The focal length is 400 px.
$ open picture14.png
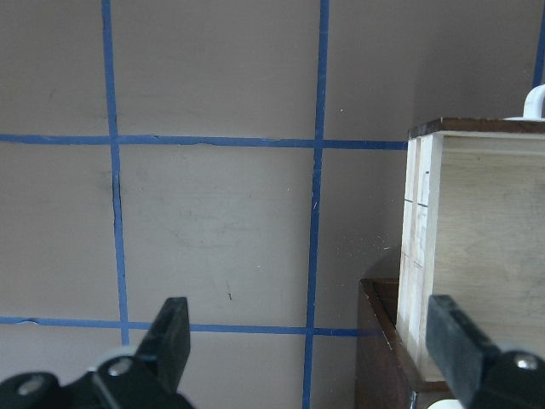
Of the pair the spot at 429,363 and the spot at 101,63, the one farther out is the spot at 101,63.
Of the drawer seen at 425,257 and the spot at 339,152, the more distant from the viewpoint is the spot at 339,152.
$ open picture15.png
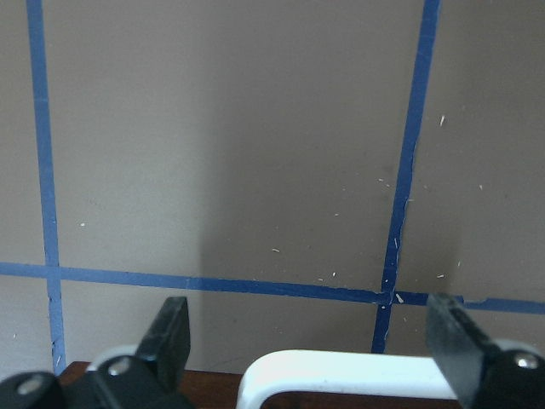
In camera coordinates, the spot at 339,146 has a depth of 260 millimeters.
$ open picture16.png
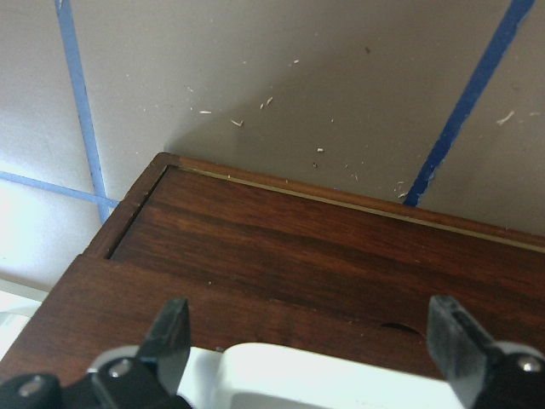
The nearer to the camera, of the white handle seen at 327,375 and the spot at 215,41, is the white handle seen at 327,375.
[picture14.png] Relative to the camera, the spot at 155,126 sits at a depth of 463 millimeters.
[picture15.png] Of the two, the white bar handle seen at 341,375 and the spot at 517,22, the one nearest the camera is the white bar handle seen at 341,375.
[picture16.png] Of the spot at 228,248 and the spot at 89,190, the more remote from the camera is the spot at 89,190.
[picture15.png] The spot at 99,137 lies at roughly 264 millimeters from the camera.
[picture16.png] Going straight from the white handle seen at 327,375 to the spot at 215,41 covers 185 millimeters.
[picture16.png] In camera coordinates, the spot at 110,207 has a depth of 349 millimeters.
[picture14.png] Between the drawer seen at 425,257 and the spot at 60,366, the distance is 495 millimeters.
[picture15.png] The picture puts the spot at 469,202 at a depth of 266 millimeters.
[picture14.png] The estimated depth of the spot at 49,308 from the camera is 513 millimeters.
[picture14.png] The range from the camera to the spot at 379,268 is 491 millimeters.
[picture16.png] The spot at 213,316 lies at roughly 186 millimeters from the camera.
